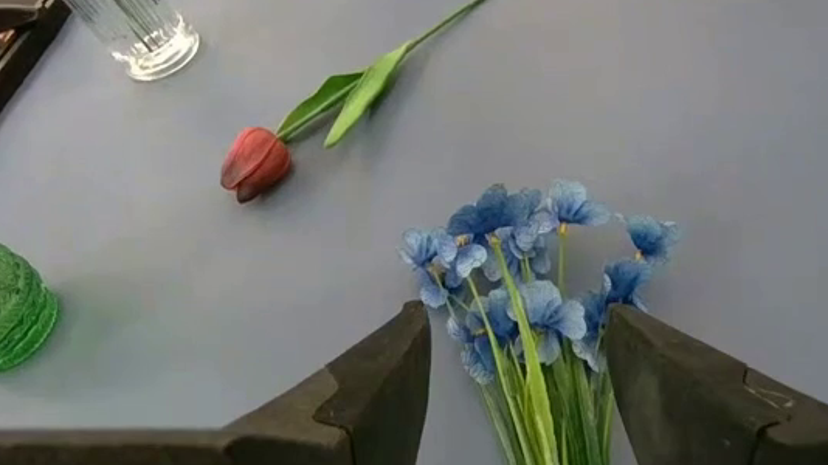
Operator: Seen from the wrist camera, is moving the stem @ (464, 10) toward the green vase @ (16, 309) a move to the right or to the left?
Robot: left
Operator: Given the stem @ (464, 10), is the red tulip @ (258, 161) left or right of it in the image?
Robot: left
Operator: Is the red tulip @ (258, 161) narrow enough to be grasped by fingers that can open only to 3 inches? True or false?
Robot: True
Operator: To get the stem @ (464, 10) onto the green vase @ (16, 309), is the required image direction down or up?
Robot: down
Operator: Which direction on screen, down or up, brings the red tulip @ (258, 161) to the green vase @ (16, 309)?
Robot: down
